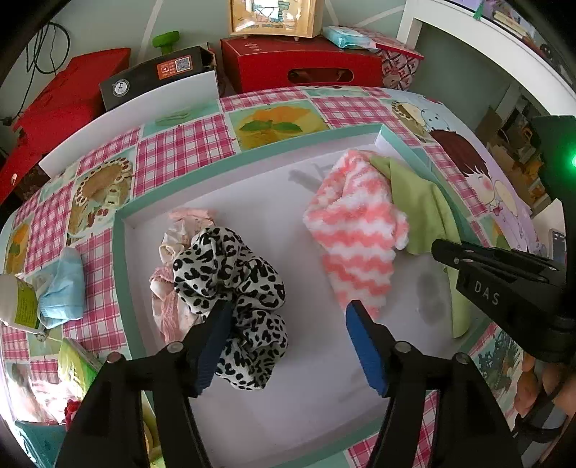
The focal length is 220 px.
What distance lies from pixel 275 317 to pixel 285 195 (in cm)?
11.0

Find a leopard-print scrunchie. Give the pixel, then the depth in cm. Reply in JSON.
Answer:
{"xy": [234, 288], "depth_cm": 12.6}

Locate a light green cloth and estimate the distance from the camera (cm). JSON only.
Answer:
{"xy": [428, 212], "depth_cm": 15.7}

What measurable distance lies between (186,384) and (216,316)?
0.039m

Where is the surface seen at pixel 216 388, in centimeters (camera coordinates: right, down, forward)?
(-5.0, 9.9, 12.8)

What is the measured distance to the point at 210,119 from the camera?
240mm

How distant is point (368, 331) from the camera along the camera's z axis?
0.280 feet

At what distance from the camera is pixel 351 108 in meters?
0.265

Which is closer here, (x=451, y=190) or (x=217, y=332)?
(x=217, y=332)

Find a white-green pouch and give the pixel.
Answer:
(18, 298)

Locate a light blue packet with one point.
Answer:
(62, 288)

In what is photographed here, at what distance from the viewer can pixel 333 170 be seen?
0.192 m

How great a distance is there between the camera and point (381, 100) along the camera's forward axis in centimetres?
28.5

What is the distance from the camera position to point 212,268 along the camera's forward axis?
4.41 inches

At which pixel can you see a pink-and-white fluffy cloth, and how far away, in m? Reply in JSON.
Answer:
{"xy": [353, 230], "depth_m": 0.137}

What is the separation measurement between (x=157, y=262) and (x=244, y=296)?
9.4 centimetres

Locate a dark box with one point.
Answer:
(155,75)

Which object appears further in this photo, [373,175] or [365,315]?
[373,175]

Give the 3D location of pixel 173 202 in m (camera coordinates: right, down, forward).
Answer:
(-0.102, -0.041, 0.179)

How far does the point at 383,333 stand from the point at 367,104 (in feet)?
1.083

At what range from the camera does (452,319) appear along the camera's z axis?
15.0cm

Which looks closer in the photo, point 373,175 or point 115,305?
point 373,175

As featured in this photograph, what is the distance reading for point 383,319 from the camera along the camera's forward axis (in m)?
0.151
